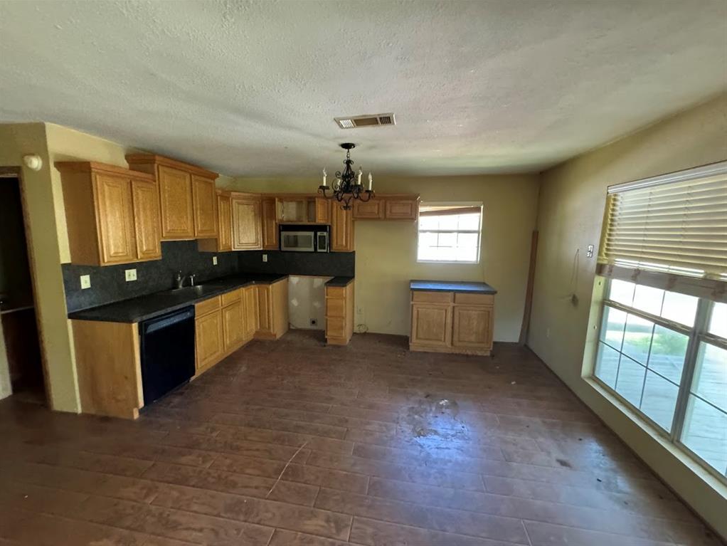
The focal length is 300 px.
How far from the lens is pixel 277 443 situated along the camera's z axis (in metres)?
2.35

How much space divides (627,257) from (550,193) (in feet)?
5.44

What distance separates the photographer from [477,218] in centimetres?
452

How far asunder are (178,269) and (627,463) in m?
4.86

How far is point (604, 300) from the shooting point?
286 centimetres

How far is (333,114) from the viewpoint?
210 cm

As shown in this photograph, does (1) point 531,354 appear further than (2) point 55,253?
Yes

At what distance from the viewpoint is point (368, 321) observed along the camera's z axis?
196 inches

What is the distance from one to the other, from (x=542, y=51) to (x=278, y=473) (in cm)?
287

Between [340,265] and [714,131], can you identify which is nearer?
[714,131]

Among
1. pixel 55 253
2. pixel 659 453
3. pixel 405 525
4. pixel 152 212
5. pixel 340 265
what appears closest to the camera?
pixel 405 525

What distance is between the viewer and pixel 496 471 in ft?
6.86

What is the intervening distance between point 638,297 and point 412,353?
2.51 m

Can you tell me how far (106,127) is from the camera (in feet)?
8.02

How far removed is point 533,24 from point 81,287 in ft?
12.2

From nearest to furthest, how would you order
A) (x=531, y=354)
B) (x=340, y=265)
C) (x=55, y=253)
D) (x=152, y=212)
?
1. (x=55, y=253)
2. (x=152, y=212)
3. (x=531, y=354)
4. (x=340, y=265)

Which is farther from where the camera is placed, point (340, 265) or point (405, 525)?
point (340, 265)

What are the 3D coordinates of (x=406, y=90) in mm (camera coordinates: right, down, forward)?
(253, -1073, 1740)

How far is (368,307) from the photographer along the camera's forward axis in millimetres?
4958

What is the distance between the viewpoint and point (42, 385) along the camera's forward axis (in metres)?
3.18

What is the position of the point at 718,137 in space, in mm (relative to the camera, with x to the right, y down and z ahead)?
(2107, -807, 1764)

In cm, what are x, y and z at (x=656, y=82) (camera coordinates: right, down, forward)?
(161, -104, 163)

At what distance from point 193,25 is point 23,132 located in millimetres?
2355
